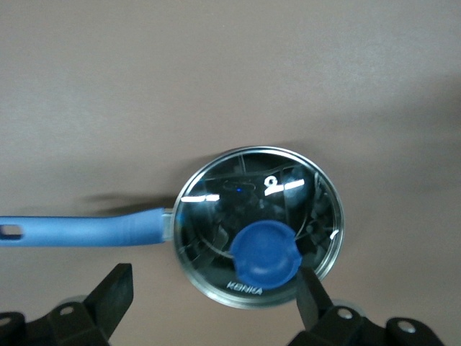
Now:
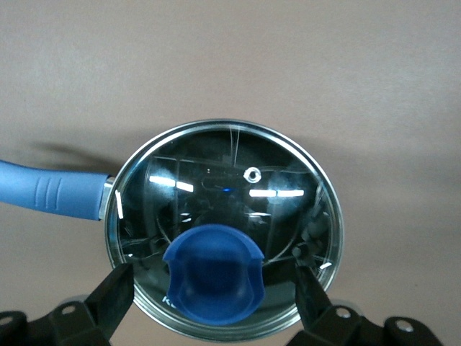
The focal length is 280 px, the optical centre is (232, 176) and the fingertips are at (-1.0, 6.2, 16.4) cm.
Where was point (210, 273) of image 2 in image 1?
[263, 255]
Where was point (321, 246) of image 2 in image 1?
[327, 219]
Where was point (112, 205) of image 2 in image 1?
[176, 228]
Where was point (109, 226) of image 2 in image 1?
[175, 244]
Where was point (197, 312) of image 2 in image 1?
[260, 282]
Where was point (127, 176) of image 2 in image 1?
[182, 204]
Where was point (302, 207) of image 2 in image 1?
[308, 194]
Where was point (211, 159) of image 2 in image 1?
[227, 173]
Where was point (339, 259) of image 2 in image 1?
[343, 225]
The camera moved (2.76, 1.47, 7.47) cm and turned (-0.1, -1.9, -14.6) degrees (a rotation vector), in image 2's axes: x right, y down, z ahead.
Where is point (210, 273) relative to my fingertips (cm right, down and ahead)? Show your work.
Match in image 1: (263, 255)
Lens distortion: small
With the camera's turn undone = (263, 255) rotated by (0.1, 1.9, 14.6) degrees = (251, 261)
Disparity in x = 251 - 210 = 41 px
Pixels from centre = 251 - 232 = 19 px
Depth = (focal length × move right - pixels from centre × move ahead) / disparity = (280 × 2.76 - 19 × 7.47) / 41 = (772.8 - 141.93) / 41 = 630.87 / 41 = 15.4 cm
Right of the camera = (x - centre x) × depth / focal length = (210 - 232) × 15.4 / 280 = -1.2 cm
Down from the camera = (y - centre y) × depth / focal length = (273 - 176) × 15.4 / 280 = 5.3 cm
Offset = (right, down, depth) - fingertips = (-1.2, 5.3, 15.4) - (-1.0, 6.2, 16.4) = (-0.2, -0.9, -1.0) cm
Between the fingers? yes
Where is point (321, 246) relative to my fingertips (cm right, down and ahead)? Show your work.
Match in image 1: (327, 219)
Lens distortion: small
With the camera's turn undone = (327, 219) rotated by (0.1, 1.9, 14.6) degrees = (323, 243)
Disparity in y = 243 - 246 = -3 px, too small to triangulate
Estimated depth ≈ 20.9 cm
Right of the camera = (x - centre x) × depth / focal length = (321 - 232) × 20.9 / 280 = 6.6 cm
Down from the camera = (y - centre y) × depth / focal length = (246 - 176) × 20.9 / 280 = 5.2 cm
Offset = (right, down, depth) - fingertips = (6.6, 5.2, 20.9) - (-1.0, 6.2, 16.4) = (7.6, -1.0, 4.5) cm
Between the fingers? no
